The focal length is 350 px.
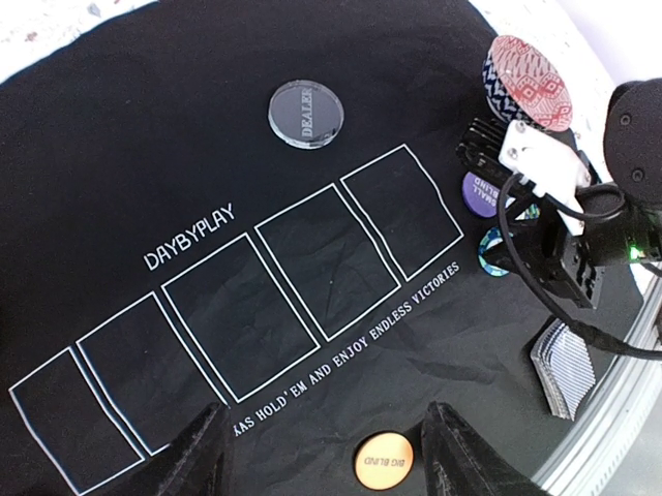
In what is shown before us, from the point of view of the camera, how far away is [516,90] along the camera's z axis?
338 mm

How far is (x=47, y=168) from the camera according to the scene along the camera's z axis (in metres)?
0.21

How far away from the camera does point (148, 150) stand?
0.763 feet

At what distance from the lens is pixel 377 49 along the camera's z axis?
0.31m

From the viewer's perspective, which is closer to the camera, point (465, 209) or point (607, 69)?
point (465, 209)

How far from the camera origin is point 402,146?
29.0 centimetres

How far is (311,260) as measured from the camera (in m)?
0.25

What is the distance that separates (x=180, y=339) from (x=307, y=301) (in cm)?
9.2

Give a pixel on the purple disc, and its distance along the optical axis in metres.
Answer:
(478,194), 0.299 metres

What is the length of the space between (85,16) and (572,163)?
1.414 feet

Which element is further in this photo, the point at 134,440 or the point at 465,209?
the point at 465,209

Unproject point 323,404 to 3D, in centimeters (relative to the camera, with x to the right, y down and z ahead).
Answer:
(-0.3, 11.4, 23.3)

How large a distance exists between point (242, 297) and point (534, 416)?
29.8 centimetres

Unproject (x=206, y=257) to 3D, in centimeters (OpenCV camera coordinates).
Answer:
(-8.3, 1.0, 23.1)

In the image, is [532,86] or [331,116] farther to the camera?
[532,86]

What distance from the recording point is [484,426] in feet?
0.86

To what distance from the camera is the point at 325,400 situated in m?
0.23

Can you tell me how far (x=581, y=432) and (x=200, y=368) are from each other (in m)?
0.41
